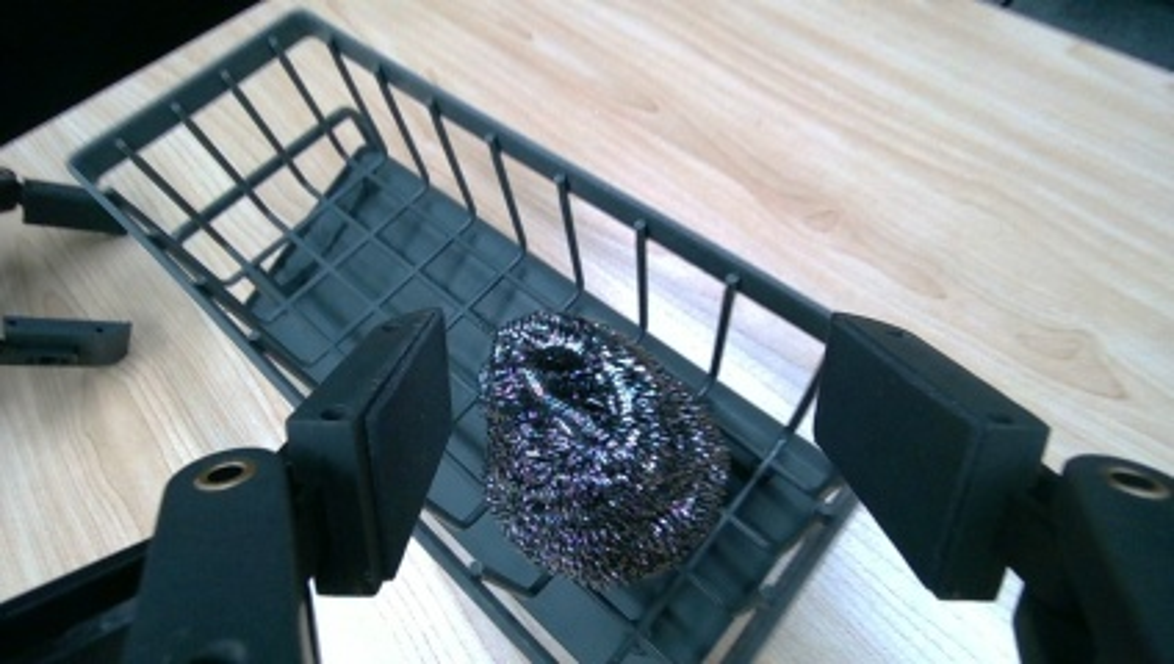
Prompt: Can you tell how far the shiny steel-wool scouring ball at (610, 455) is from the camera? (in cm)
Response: Approximately 12 centimeters.

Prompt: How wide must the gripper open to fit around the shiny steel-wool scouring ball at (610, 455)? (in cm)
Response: Approximately 6 centimeters.

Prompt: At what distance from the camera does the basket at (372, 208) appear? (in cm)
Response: Approximately 25 centimeters.

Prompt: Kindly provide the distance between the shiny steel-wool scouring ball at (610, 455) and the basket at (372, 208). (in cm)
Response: Approximately 17 centimeters.

